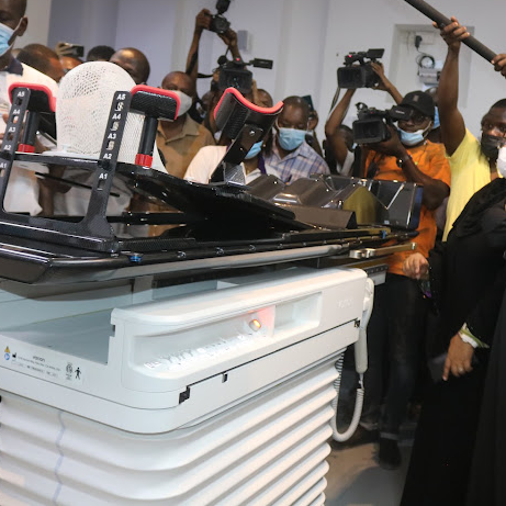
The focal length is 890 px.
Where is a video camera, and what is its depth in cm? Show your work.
Location: (239, 72)
Endpoints: (220, 78), (273, 64)
Apparent span = √((273 - 220)² + (78 - 64)²) = 55 px
Actual span ≈ 23.4 cm
Distance = focal length · actual span / apparent span = 890 · 23.4 / 55 = 378.7 cm
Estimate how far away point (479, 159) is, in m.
3.253
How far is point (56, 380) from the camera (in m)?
1.665
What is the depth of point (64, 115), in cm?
176.3
